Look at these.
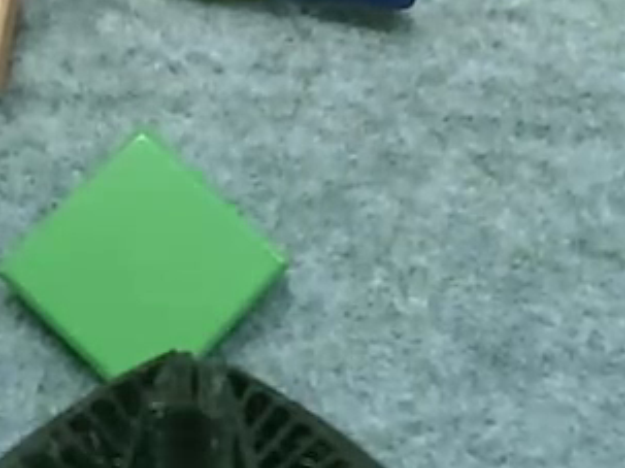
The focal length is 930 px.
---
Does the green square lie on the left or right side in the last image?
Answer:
left
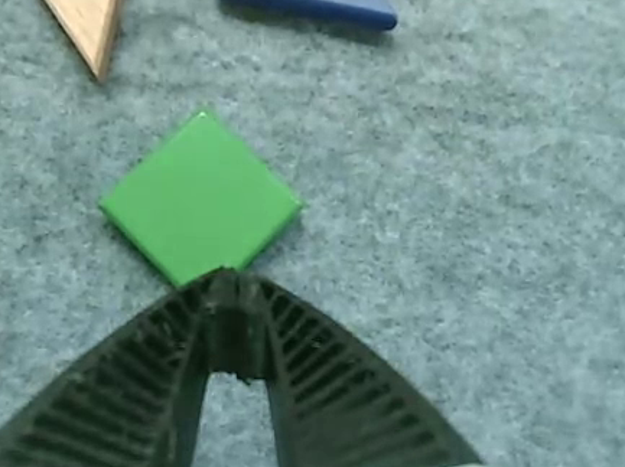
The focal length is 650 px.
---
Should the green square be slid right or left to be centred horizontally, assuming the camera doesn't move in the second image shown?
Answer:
right
